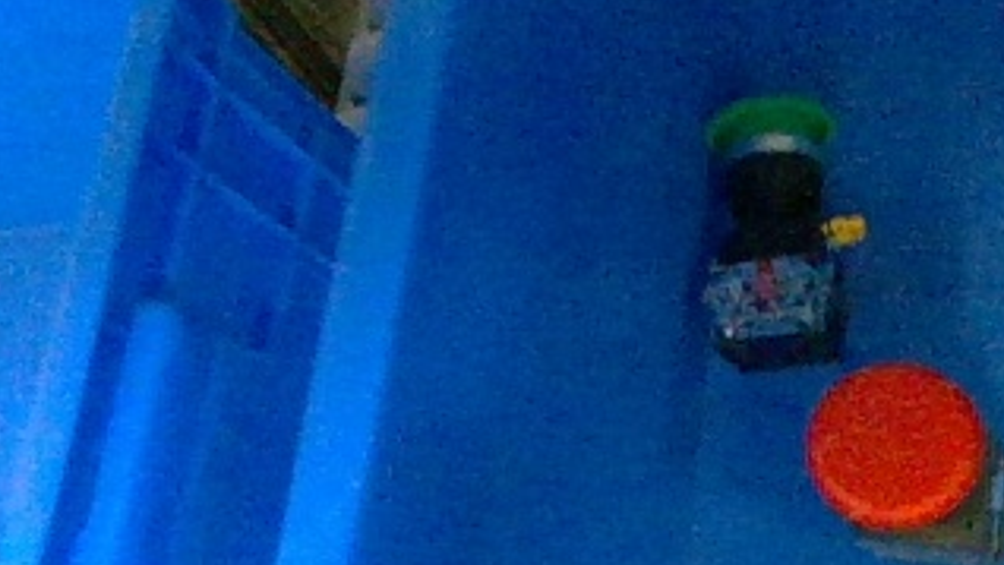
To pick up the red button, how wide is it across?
I'd put it at 37 millimetres.

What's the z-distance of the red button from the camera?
Roughly 279 millimetres from the viewpoint.

